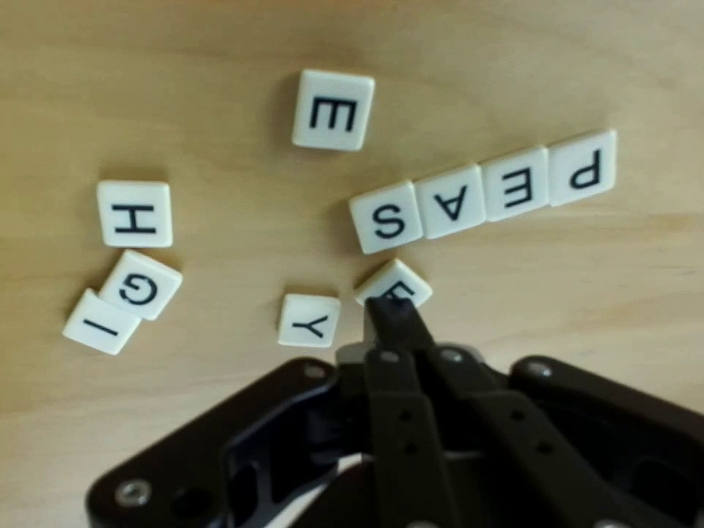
[INFO] the white tile @ column 333, row 103 z-depth: 14 cm.
[INFO] estimated width of the white tile @ column 333, row 103: 2 cm.
